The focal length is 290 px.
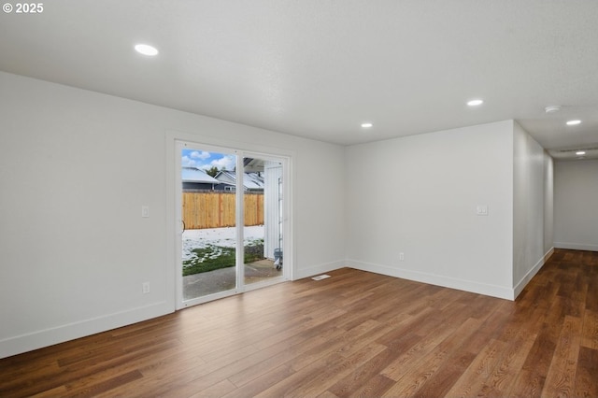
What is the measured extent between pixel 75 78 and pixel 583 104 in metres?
5.41

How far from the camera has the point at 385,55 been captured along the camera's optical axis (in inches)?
89.2

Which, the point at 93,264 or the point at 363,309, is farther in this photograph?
the point at 363,309

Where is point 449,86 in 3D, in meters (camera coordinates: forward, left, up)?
(2.87, -1.50, 1.12)

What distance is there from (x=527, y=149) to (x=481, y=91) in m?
2.69

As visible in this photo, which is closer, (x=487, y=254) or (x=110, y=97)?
(x=110, y=97)

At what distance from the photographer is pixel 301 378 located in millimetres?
2271

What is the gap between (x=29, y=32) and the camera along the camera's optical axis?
1.96m

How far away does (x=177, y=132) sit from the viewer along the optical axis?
371cm

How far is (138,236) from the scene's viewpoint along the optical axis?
3375mm

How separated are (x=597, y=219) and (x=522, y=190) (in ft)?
17.3

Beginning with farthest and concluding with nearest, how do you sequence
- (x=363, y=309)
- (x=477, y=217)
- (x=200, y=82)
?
(x=477, y=217) → (x=363, y=309) → (x=200, y=82)

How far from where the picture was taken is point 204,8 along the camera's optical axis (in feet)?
5.67

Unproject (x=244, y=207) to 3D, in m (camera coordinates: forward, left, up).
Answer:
(4.50, 0.85, -0.14)

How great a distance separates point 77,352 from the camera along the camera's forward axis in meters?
2.68

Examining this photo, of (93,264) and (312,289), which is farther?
(312,289)

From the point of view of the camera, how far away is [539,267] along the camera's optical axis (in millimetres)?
5781

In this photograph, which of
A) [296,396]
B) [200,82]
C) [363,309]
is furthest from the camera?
[363,309]

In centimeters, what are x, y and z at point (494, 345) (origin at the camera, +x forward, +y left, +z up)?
(280, -190, -142)

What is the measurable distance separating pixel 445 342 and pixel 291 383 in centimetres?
164

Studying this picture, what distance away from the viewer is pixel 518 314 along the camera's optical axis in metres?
3.55

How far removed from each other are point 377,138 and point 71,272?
4.89 meters

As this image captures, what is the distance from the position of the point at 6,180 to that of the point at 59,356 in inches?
65.5
